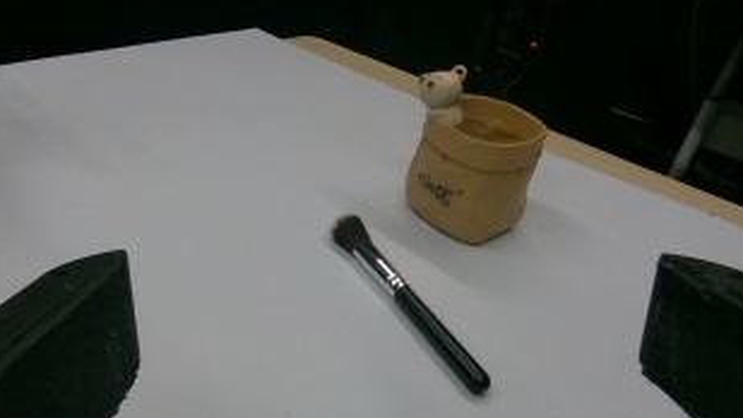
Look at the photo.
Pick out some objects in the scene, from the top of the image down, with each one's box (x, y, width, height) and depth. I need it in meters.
tan bear pot: [406, 94, 142, 151]; 0.327 m
black makeup brush: [332, 214, 159, 180]; 0.336 m

